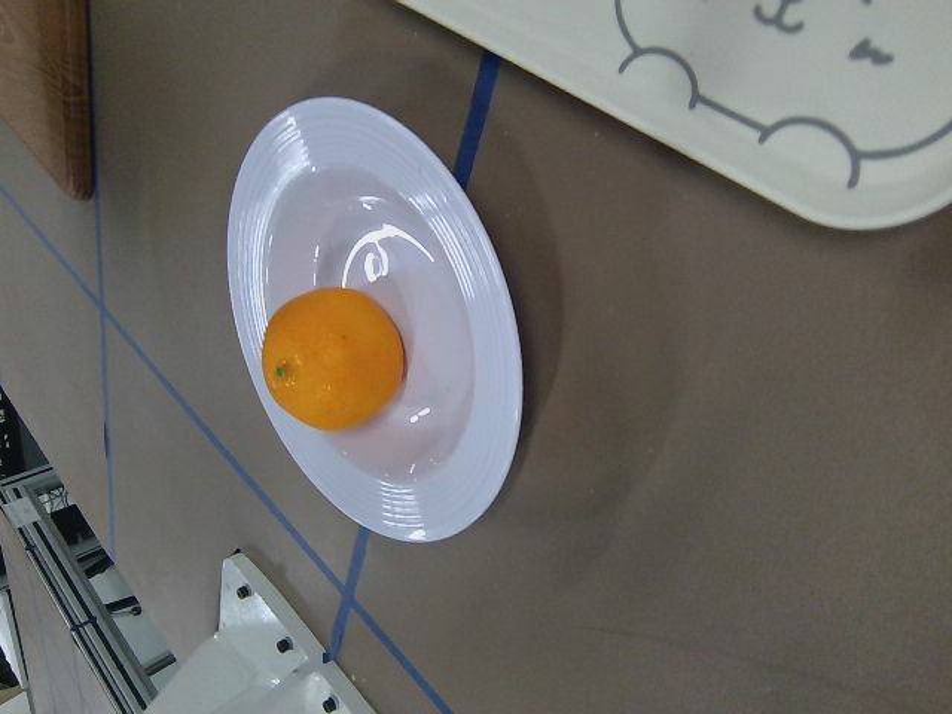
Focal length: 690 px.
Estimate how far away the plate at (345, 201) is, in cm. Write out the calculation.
Actual size ≈ 21.1 cm
Edge pixels: (302, 102), (446, 536)
Size in the image = √((446 − 302)² + (536 − 102)²) = 457 px
Depth = focal length × actual size / size in the image = 690 × 21.1 / 457 = 31.9 cm
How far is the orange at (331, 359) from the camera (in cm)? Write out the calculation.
Actual size ≈ 7.0 cm
Edge pixels: (262, 359), (403, 359)
Size in the image = 403 − 262 = 141 px
Depth = focal length × actual size / size in the image = 690 × 7.0 / 141 = 34.3 cm
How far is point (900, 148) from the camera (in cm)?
18.8
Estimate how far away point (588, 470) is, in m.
0.30
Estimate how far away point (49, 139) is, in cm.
60.4
